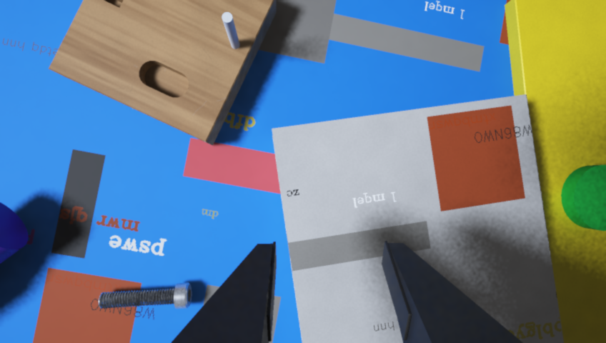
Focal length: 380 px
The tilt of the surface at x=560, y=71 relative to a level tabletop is 0°.
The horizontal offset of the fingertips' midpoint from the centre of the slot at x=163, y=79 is 10 centimeters.
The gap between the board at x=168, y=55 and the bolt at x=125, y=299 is 7 centimeters.
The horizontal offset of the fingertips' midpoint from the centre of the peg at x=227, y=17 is 10 centimeters.
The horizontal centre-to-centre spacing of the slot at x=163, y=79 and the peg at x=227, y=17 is 4 centimeters.
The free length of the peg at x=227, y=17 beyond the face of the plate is 3 centimeters.
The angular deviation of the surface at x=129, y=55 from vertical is 90°.
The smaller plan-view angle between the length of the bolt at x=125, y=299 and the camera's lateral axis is 2°.
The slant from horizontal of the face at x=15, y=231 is 90°.
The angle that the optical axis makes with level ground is 86°.
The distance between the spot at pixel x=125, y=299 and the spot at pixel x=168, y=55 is 12 centimeters.
